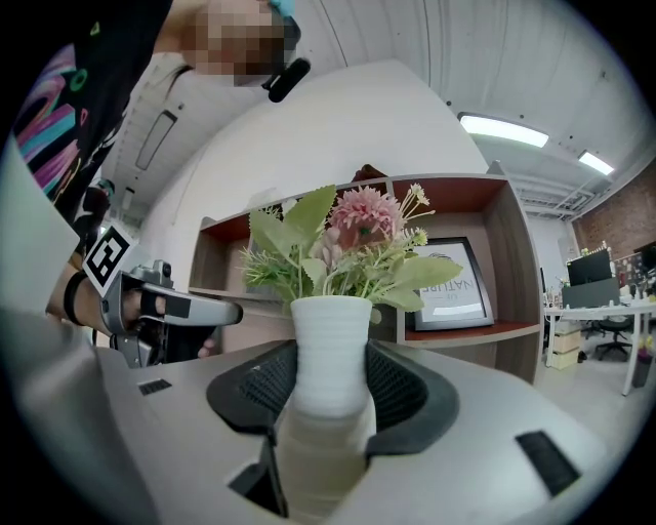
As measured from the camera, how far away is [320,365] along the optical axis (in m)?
0.094

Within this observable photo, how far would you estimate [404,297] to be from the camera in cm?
10.7

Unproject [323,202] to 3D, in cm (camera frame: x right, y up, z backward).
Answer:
(-0.4, 3.8, -9.8)

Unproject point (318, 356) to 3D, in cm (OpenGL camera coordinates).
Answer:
(-0.7, -6.4, -9.4)

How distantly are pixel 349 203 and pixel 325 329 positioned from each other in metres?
0.085

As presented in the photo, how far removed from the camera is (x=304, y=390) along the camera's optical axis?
88 mm

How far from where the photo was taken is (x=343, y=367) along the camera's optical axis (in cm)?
9.4

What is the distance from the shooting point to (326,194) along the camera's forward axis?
97 millimetres

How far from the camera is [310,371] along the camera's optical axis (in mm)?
94

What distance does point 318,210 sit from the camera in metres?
0.099

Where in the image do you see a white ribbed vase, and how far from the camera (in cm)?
(329, 349), 9.5 cm

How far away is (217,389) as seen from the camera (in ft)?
0.135
